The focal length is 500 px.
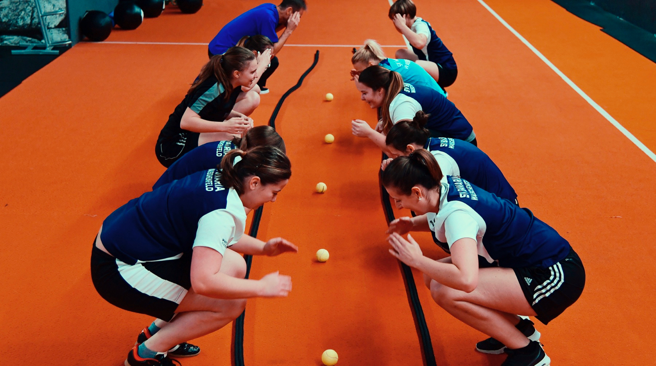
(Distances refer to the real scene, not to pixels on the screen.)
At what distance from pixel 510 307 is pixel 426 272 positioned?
1.62ft

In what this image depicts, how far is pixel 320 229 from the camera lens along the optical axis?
12.0 ft

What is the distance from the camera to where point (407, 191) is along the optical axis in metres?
2.32

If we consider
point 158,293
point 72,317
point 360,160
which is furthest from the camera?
point 360,160

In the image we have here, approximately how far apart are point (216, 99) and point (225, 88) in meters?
0.12

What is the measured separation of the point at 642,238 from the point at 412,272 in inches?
67.6

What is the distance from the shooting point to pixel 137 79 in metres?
6.26

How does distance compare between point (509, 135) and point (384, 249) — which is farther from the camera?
point (509, 135)

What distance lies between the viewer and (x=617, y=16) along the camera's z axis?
8883mm

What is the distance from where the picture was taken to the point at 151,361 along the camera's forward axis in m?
2.45

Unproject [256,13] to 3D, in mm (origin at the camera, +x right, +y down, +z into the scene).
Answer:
(-745, -1774, 5242)

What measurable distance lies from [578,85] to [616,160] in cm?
194

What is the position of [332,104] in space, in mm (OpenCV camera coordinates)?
(49, -886, 5688)

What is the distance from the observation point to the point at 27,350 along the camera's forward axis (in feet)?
8.64

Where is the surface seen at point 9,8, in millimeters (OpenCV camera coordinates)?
(-4486, -2451, 7051)

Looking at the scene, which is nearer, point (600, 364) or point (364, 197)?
point (600, 364)

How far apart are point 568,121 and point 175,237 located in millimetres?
4520

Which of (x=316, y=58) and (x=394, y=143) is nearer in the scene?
(x=394, y=143)

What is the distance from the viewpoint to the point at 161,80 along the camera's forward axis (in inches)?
247

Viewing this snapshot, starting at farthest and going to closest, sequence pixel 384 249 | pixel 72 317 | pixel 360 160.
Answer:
pixel 360 160 > pixel 384 249 > pixel 72 317

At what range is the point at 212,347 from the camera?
270cm

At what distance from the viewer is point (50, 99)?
564 cm

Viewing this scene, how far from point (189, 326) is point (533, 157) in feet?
11.5
